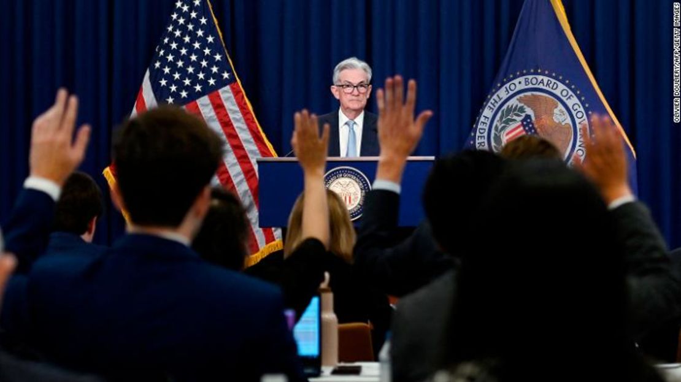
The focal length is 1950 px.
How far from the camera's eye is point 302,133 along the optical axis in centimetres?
554

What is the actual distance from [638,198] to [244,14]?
368cm

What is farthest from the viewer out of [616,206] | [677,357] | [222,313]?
[677,357]

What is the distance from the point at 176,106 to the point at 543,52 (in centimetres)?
1187

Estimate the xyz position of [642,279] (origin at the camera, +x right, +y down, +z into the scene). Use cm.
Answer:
(69, 20, 444)

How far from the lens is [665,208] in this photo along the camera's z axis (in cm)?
1603

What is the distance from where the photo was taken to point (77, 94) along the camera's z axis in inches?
654

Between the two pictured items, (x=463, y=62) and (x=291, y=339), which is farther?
(x=463, y=62)

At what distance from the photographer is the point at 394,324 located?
13.4 ft

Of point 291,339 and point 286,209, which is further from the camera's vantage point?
point 286,209

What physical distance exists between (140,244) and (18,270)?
1.39 feet

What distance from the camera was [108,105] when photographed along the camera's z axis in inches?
659

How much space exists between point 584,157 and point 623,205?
10777 mm

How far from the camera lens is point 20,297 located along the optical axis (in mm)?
3826

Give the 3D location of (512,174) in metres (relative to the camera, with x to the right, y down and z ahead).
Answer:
(0.22, -0.02, 2.47)

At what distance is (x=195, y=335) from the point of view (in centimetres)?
364

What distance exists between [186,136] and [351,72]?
399 inches

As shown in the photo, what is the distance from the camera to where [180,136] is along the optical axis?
3775 mm

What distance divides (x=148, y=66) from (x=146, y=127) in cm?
1296

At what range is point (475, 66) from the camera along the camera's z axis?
1641 cm

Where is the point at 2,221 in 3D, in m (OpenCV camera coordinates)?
(-2.94, 0.27, 16.94)

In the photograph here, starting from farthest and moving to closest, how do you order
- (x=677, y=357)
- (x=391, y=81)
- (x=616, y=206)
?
(x=677, y=357) → (x=391, y=81) → (x=616, y=206)

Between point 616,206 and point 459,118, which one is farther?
point 459,118
